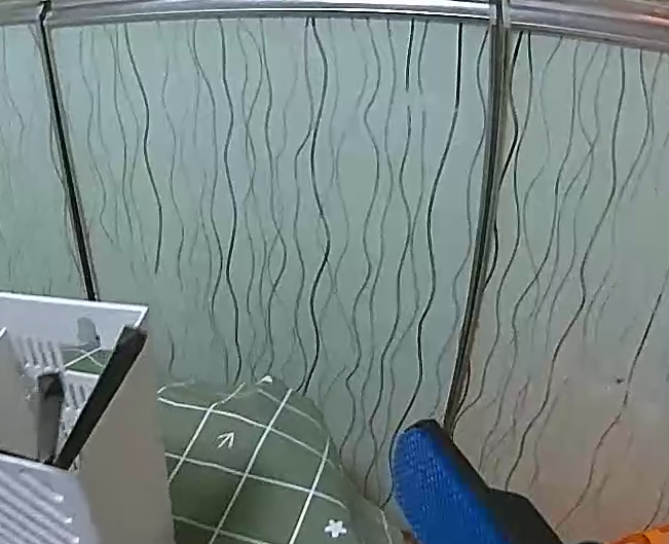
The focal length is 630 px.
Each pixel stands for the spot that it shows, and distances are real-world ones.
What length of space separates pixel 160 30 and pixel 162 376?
43.5 cm

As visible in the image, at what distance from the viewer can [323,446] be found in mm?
468

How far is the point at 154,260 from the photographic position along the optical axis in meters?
0.69

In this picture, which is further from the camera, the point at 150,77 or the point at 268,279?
the point at 268,279

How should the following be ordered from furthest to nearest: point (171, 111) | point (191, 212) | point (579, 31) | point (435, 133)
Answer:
1. point (191, 212)
2. point (171, 111)
3. point (435, 133)
4. point (579, 31)

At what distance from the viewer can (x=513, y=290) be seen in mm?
580

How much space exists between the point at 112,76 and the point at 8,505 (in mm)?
467

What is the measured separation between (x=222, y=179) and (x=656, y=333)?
460mm

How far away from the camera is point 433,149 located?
0.55 metres

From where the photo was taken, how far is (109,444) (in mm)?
241

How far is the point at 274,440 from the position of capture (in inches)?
17.96

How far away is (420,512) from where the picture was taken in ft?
0.36

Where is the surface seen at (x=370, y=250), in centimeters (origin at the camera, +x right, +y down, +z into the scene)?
(3.5, -2.1, 61.5)

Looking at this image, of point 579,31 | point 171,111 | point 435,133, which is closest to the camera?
point 579,31

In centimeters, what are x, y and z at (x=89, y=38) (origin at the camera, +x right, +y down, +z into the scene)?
(-23.4, -23.7, 56.9)

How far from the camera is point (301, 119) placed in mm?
566

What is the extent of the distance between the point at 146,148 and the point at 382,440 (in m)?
0.42

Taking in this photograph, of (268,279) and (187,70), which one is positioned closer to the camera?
(187,70)

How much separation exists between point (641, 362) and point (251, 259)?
0.42 m

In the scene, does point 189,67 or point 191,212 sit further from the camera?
point 191,212

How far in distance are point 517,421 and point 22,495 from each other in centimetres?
53.6

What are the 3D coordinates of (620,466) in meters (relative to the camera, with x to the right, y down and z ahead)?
(0.339, 0.210, 0.645)

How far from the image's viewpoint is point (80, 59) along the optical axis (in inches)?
22.93
